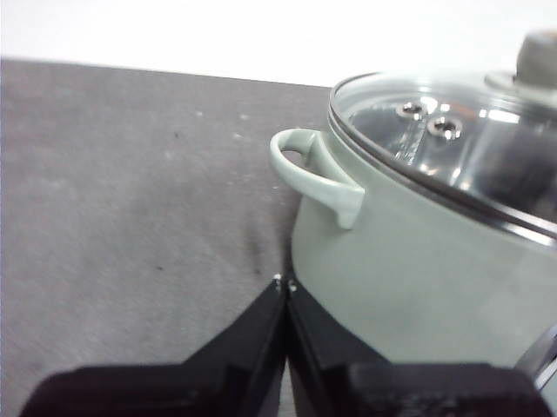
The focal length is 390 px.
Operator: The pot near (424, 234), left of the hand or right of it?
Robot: Looks like right.
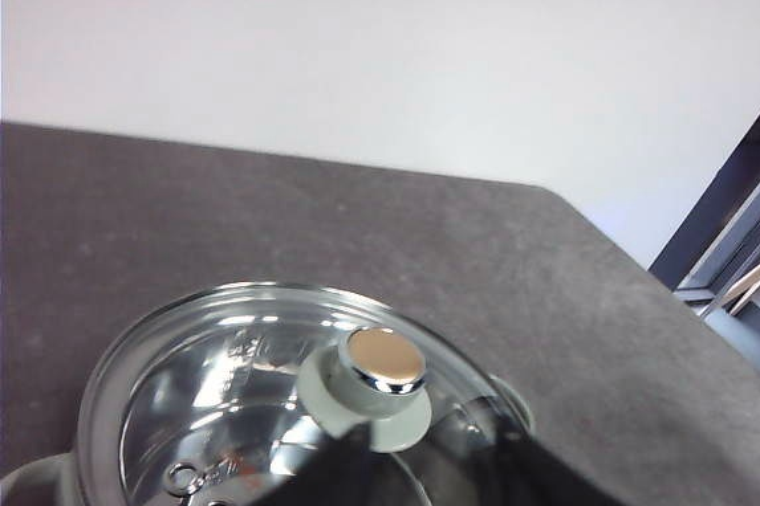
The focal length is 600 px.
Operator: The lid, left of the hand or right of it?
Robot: Looks like left.
